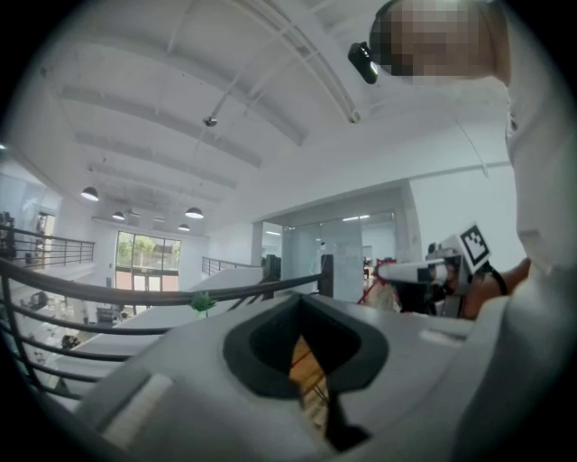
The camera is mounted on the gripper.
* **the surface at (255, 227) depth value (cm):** 424.1
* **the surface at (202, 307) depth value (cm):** 61.5
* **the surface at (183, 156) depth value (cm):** 305.6
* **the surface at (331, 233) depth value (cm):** 451.9
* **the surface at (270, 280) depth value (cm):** 312.3
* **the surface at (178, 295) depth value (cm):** 62.3
